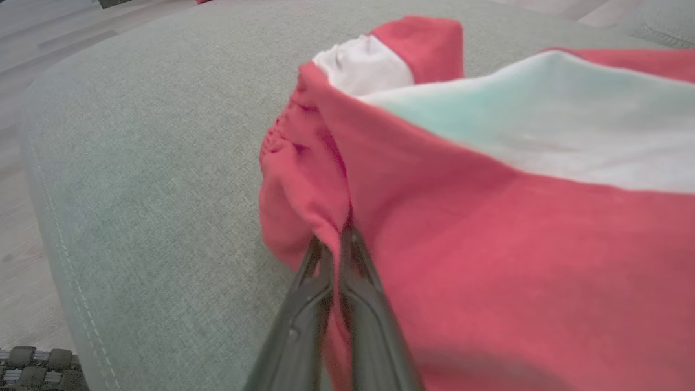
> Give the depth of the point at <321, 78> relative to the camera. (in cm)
10.5 cm
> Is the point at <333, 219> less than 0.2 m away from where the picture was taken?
Yes
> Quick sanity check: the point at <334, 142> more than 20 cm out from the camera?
No
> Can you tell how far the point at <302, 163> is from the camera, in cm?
10.8 cm
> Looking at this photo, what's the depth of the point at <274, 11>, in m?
0.345 m
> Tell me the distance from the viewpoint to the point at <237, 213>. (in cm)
16.4 cm
